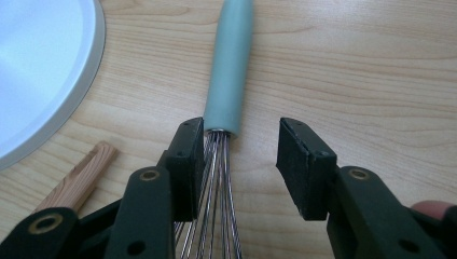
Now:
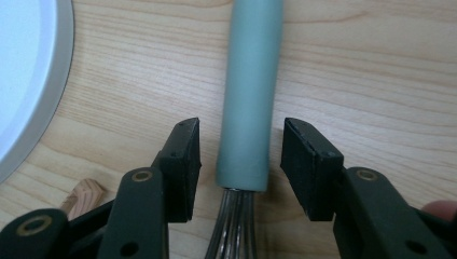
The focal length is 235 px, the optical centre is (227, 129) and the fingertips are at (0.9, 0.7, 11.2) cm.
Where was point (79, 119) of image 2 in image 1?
[102, 101]
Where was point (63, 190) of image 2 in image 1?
[84, 153]
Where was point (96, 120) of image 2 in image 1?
[115, 101]
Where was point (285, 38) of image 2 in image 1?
[255, 43]
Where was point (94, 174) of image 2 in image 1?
[110, 140]
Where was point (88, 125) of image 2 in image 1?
[109, 105]
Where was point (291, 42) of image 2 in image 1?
[260, 45]
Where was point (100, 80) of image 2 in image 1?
[121, 73]
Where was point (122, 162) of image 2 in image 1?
[132, 130]
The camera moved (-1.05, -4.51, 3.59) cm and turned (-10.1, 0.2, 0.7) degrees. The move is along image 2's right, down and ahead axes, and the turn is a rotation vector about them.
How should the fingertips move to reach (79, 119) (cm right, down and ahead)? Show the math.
In image 1: (102, 101)
Lens distortion: small
Corrected for the turn = (102, 101) rotated by (10.1, -0.2, -0.7) degrees = (96, 59)
Disparity in y = 59 - 119 = -60 px
Pixels from centre = 59 - 129 = -70 px
Depth = (focal length · move down - pixels from centre · move ahead) / disparity = (235 · (-4.51) - (-70) · 3.59) / (-60) = (-1059.85 - (-251.3)) / (-60) = -808.55 / (-60) = 13.5 cm
Right of the camera = (x - centre x) · depth / focal length = (79 - 227) · 13.5 / 235 = -8.5 cm
Down from the camera = (y - centre y) · depth / focal length = (119 - 129) · 13.5 / 235 = -0.6 cm
From the fingertips = (right, down, depth) - fingertips = (-8.5, -0.6, 13.5) - (0.9, 0.7, 11.2) = (-9.4, -1.3, 2.3) cm
Is that point where the fingertips would close? no
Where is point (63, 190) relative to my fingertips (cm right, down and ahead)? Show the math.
In image 1: (84, 153)
Lens distortion: small
Corrected for the turn = (84, 153) rotated by (10.1, -0.2, -0.7) degrees = (83, 113)
Disparity in y = 113 - 190 = -77 px
Pixels from centre = 113 - 129 = -16 px
Depth = (focal length · move down - pixels from centre · move ahead) / disparity = (235 · (-4.51) - (-16) · 3.59) / (-77) = (-1059.85 - (-57.44)) / (-77) = -1002.41 / (-77) = 13.0 cm
Right of the camera = (x - centre x) · depth / focal length = (63 - 227) · 13.0 / 235 = -9.1 cm
Down from the camera = (y - centre y) · depth / focal length = (190 - 129) · 13.0 / 235 = 3.4 cm
From the fingertips = (right, down, depth) - fingertips = (-9.1, 3.4, 13.0) - (0.9, 0.7, 11.2) = (-10.0, 2.7, 1.8) cm
Is that point where the fingertips would close? no
